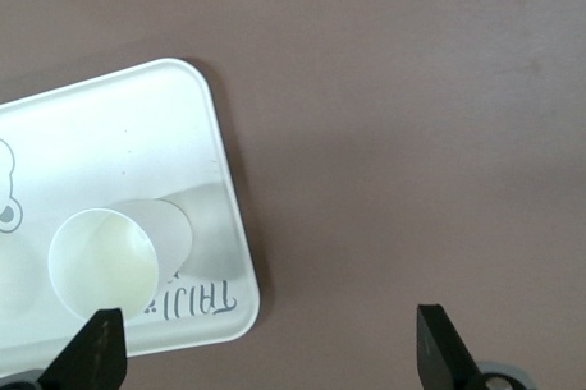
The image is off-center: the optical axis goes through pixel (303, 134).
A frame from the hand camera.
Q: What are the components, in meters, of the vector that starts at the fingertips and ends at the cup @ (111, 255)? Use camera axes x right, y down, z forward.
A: (-0.143, 0.036, 0.231)
